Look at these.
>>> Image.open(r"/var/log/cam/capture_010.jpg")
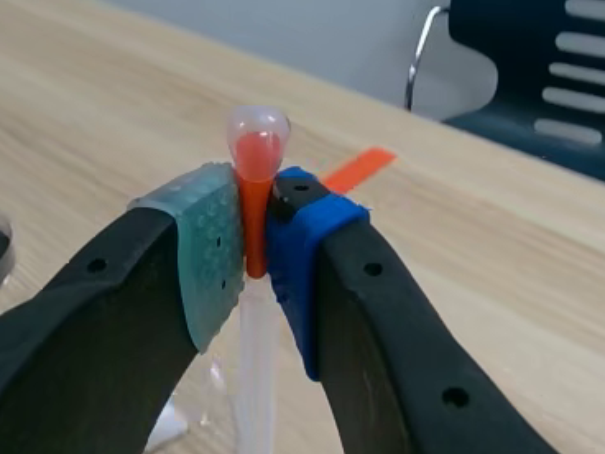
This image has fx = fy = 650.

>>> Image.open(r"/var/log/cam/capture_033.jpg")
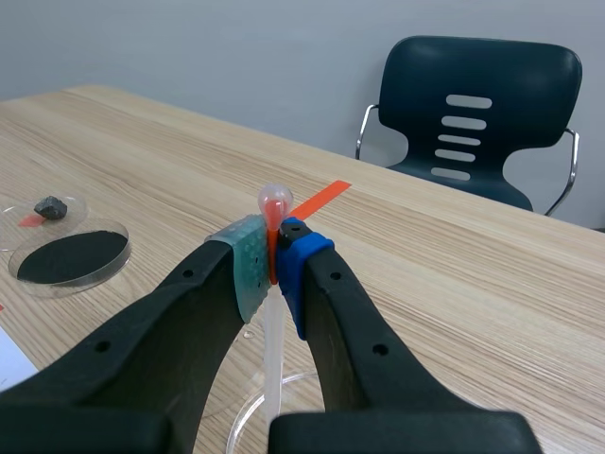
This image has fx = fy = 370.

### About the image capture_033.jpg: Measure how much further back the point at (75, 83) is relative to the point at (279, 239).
85.7 cm.

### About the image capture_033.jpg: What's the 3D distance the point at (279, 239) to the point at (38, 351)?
21.8 cm.

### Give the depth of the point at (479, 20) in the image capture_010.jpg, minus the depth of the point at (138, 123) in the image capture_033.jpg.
38.8 cm.

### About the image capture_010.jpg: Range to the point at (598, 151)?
103.0 cm.

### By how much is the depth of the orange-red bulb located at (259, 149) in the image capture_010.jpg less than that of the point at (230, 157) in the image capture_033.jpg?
37.1 cm.

